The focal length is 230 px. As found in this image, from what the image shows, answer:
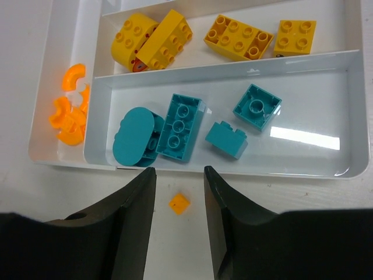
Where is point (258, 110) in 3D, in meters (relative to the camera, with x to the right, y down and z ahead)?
(0.066, -0.029, 0.214)

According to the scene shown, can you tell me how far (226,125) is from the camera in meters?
0.210

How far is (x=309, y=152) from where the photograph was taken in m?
0.209

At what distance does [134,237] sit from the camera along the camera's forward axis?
89mm

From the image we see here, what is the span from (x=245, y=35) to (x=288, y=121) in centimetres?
9.2

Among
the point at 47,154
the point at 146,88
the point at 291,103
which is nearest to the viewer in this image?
the point at 291,103

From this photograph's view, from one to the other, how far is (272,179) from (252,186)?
20mm

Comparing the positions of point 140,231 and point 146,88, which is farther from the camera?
point 146,88

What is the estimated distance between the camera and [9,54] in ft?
1.272

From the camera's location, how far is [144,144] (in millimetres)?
231

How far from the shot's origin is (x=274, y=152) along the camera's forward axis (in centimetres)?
21.9

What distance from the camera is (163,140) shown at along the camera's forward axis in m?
0.238

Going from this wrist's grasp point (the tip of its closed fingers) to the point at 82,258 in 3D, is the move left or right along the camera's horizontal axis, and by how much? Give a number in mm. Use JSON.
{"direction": "left", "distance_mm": 20}

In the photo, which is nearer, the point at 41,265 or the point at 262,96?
the point at 41,265

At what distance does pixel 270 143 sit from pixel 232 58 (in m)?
0.096

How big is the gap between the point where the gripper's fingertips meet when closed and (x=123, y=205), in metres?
0.067

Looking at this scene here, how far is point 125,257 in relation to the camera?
3.04 inches

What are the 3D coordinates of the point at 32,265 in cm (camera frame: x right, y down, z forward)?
(-2.6, 2.0, 3.8)

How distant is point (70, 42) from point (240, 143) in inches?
11.35

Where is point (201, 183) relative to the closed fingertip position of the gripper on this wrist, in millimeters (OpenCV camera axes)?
(20, 25, 93)

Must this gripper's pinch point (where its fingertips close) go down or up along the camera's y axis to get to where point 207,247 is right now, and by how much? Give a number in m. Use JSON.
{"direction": "down", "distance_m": 0.088}

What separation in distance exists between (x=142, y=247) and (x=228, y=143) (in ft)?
0.405

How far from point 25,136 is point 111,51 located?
206 millimetres

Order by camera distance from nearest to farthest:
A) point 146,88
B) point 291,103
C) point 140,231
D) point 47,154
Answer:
1. point 140,231
2. point 291,103
3. point 146,88
4. point 47,154

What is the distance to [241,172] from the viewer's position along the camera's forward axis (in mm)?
211

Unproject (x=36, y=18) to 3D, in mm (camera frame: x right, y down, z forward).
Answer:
(-250, -204, 376)

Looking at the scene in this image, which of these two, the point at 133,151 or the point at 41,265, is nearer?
the point at 41,265
